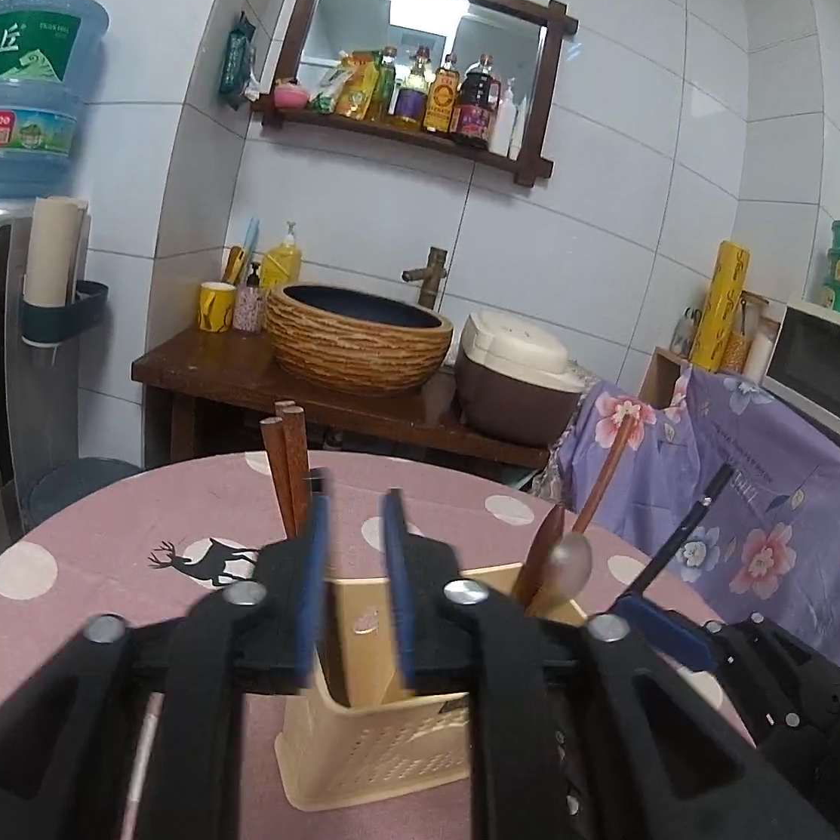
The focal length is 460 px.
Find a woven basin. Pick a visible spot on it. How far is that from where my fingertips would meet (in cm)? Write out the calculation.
Where the fingertips would meet: pixel (355, 507), depth ≈ 13.1 cm
Woven basin: pixel (348, 341), depth ≈ 78.5 cm
Ahead = object depth - fingertip depth = 78.5 - 13.1 = 65.4 cm
Right of the fingertips ≈ -1.3 cm
Down from the fingertips ≈ -11.2 cm
Straight-line distance = √(ahead² + right² + down²) = √(65.4² + (-1.3)² + (-11.2)²) = 66.4 cm
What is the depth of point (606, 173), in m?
1.04
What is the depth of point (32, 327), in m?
0.60
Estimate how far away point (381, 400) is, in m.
0.86
